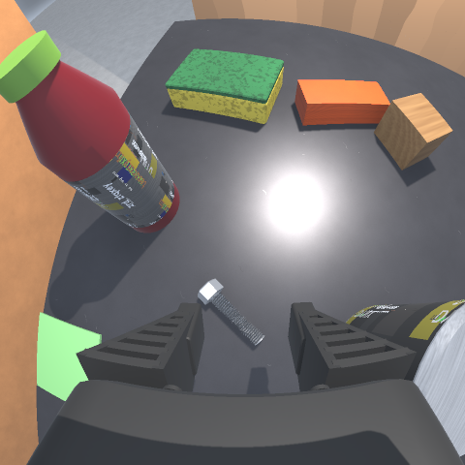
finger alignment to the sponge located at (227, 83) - left by 1.7 cm, up by 13.8 cm
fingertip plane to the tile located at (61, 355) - 3.8 cm
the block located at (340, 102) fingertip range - 19.3 cm
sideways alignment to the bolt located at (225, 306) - left by 1.4 cm
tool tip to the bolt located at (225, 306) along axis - 5.5 cm
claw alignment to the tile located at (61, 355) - left by 16.3 cm, down by 8.6 cm
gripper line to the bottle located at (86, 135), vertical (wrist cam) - up by 8.1 cm
